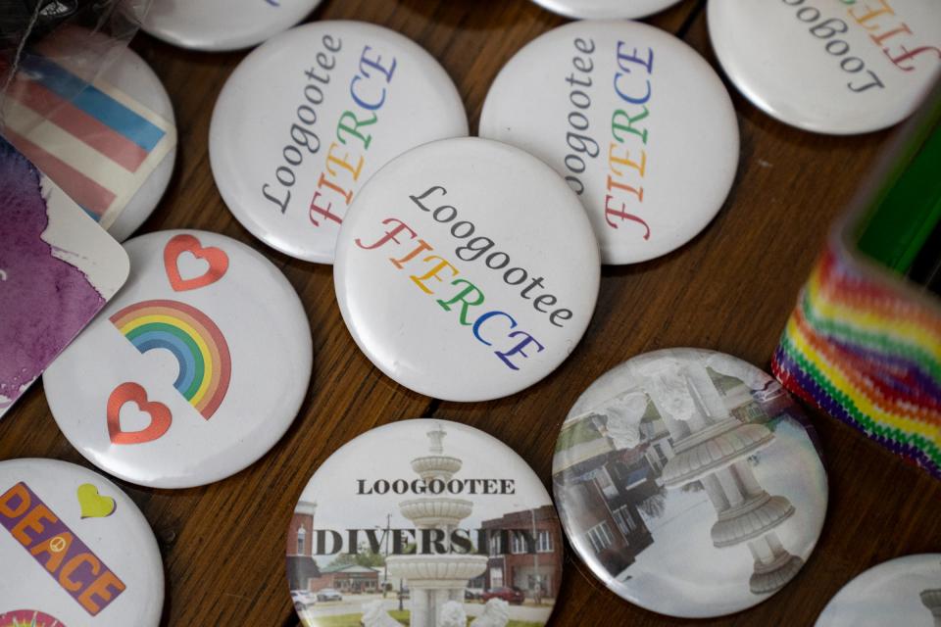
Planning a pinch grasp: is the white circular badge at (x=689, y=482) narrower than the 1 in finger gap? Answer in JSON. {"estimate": false}
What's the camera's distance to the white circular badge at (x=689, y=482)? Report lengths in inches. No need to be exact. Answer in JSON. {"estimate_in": 11}
